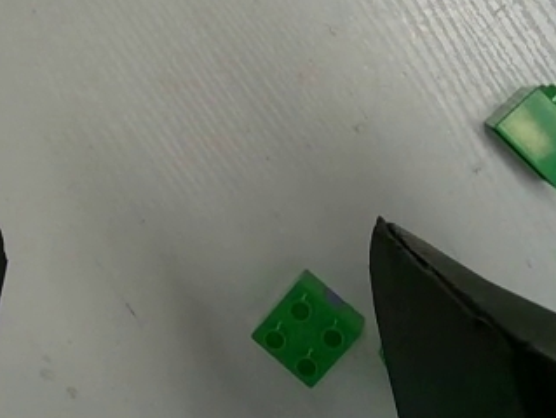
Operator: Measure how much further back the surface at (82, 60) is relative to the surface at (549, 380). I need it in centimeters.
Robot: 21.5 cm
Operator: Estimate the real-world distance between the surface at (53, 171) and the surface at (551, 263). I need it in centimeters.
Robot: 21.2 cm
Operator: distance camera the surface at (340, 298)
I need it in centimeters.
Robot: 28.9 cm
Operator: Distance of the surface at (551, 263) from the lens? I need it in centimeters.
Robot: 27.1 cm
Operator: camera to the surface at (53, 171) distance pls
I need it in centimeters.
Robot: 30.3 cm
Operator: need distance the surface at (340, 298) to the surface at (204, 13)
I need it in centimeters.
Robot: 13.1 cm
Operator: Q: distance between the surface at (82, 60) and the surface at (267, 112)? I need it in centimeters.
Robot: 8.6 cm
